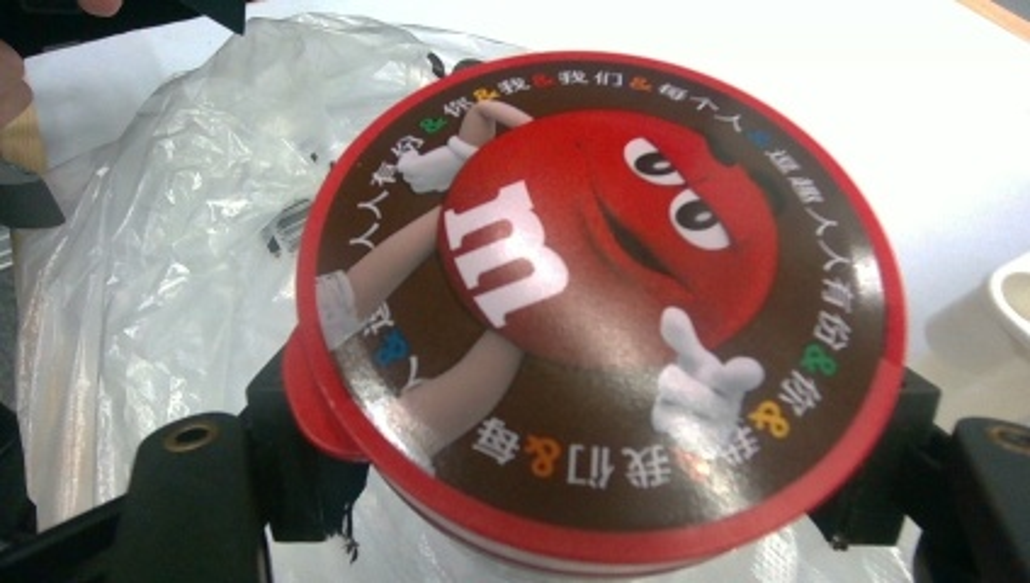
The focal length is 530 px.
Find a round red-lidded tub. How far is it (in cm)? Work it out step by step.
Location: (596, 351)
Opposite edges: (303, 255), (900, 375)
Span in pixels = sqrt((900 - 303)^2 + (375 - 255)^2) = 609 px
Real span ≈ 5.5 cm
Depth = focal length * real span / span in pixels = 530 * 5.5 / 609 = 4.8 cm
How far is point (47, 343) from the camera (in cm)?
16.7
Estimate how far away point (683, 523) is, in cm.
3.9
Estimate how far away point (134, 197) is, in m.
0.189
